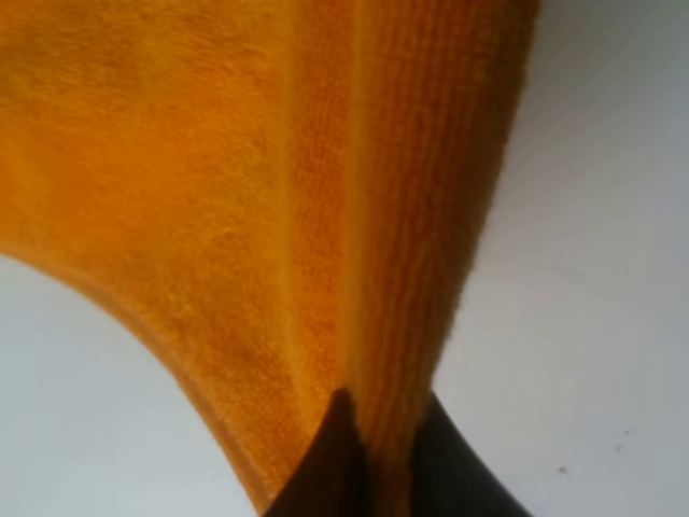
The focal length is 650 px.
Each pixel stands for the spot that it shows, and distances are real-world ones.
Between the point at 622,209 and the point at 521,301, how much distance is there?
42mm

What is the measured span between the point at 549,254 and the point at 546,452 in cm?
7.1

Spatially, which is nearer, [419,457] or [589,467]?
[419,457]

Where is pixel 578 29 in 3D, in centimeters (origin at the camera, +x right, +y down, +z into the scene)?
(6.6, -6.7, 19.1)

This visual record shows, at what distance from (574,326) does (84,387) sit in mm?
170

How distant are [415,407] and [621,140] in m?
0.13

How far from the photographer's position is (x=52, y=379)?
0.766 ft

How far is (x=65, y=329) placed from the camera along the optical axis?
0.746 feet

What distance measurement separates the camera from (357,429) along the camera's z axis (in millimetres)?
105

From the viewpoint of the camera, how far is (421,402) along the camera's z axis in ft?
0.34

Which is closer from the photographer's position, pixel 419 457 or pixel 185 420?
pixel 419 457

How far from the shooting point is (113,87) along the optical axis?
0.18 meters

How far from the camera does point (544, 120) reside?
19.9 centimetres

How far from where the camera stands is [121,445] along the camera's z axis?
0.24m

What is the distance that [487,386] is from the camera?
0.732 feet

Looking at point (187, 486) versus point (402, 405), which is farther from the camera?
point (187, 486)

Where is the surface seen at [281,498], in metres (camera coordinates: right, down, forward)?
(-0.009, 0.031, 0.086)

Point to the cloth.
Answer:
(356, 217)
